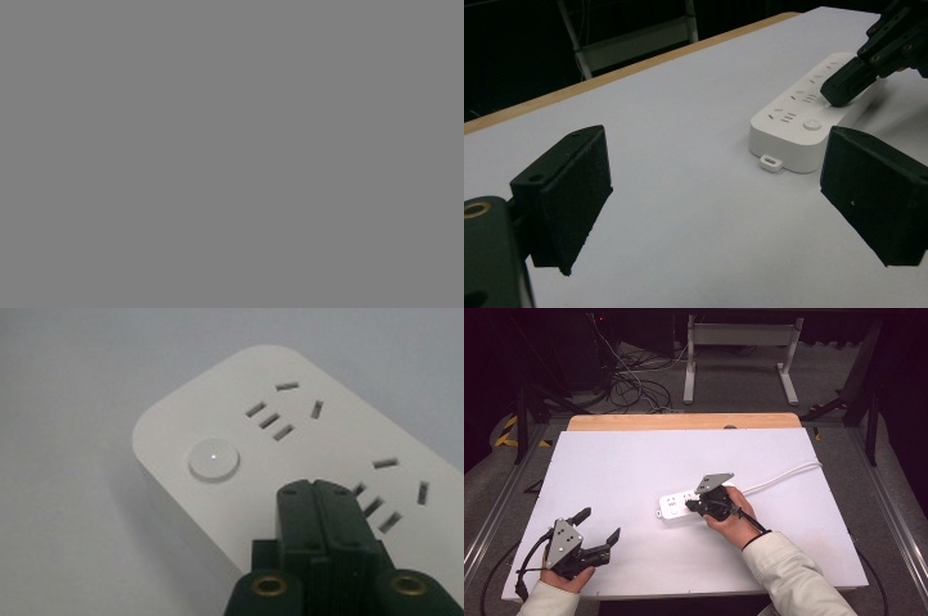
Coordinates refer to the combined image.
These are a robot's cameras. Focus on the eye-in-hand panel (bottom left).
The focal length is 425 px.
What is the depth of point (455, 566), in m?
0.109
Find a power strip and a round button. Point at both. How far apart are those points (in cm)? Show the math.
Power strip: at (398, 513), depth ≈ 11.7 cm
Round button: at (211, 462), depth ≈ 12.4 cm
Offset in the image plane ≈ 5.4 cm
Depth offset = 12.4 - 11.7 = 0.7 cm
Straight-line distance = √(offset in the image plane² + depth offset²) = √(5.4² + 0.7²) = 5.4 cm
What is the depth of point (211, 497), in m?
0.120
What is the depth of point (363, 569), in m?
0.072
